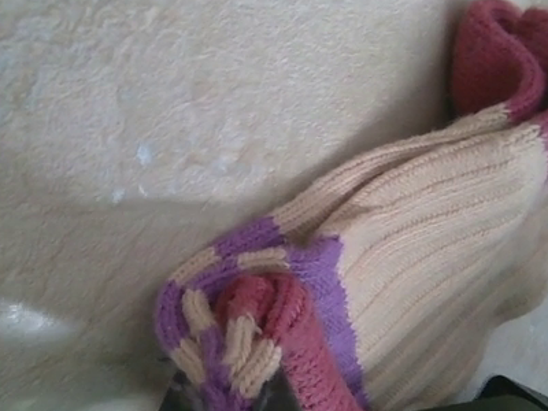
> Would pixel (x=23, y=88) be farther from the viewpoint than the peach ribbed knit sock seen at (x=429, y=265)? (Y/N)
N
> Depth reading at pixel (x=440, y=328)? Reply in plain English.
By my estimate, pixel (x=440, y=328) is 5.9 inches from the camera.
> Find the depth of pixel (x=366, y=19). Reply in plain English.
The camera is separated from pixel (x=366, y=19) by 4.3 inches.
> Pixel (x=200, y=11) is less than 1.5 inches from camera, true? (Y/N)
N
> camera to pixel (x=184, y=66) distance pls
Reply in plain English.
In camera coordinates, pixel (x=184, y=66) has a depth of 3.4 inches.
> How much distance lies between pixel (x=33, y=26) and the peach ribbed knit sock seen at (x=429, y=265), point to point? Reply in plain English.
The distance of pixel (x=33, y=26) from the peach ribbed knit sock seen at (x=429, y=265) is about 3.9 inches.
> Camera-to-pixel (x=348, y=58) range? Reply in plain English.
The depth of pixel (x=348, y=58) is 4.3 inches.
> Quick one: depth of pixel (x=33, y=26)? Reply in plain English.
Seen from the camera, pixel (x=33, y=26) lies at a depth of 2.7 inches.
